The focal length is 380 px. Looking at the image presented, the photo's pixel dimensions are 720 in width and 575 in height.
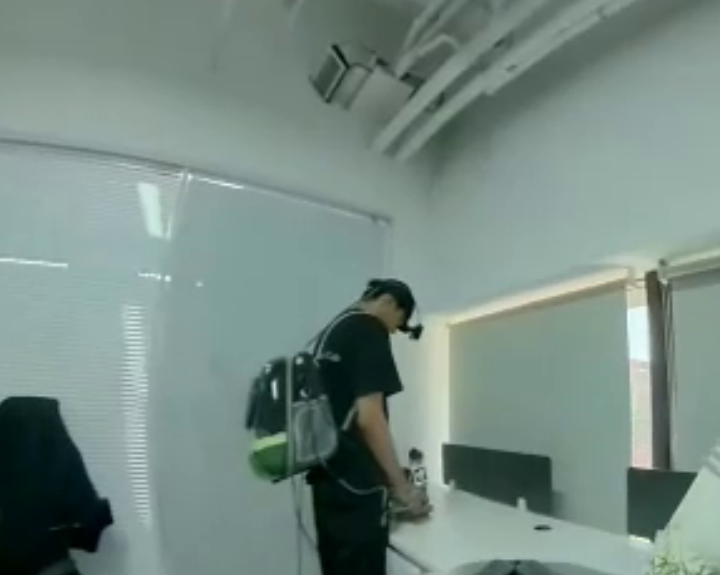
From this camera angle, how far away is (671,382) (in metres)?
1.00

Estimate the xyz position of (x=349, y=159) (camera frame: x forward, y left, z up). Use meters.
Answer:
(2.567, 0.087, 0.812)

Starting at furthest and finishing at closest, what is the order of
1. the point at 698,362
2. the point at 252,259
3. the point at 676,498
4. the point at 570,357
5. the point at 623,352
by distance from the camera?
1. the point at 252,259
2. the point at 570,357
3. the point at 623,352
4. the point at 698,362
5. the point at 676,498

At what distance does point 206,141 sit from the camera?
2.25 m

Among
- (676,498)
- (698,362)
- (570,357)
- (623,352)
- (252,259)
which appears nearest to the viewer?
(676,498)

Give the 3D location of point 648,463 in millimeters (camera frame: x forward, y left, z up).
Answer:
(975, -996, -606)

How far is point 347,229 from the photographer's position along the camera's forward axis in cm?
243.7

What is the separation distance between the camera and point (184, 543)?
1.61 metres

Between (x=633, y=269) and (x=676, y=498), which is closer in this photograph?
(x=676, y=498)

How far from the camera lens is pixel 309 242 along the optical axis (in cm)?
232.9

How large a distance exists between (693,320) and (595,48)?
145.3 centimetres

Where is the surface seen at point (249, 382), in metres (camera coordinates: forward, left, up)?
(1.982, 0.570, -0.456)

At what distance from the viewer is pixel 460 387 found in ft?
7.13

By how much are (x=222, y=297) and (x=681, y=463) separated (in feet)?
7.19

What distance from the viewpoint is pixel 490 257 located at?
193.1 centimetres

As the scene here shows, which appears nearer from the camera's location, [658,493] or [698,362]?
[658,493]

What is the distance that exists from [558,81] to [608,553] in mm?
2181

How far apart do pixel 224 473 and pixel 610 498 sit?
1.77 meters

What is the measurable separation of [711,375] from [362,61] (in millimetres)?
2564

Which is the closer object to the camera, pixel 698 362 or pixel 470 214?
pixel 698 362

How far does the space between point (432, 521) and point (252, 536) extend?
3.188ft

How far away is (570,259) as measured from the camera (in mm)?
1412

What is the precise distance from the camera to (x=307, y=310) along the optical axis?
2.21 metres
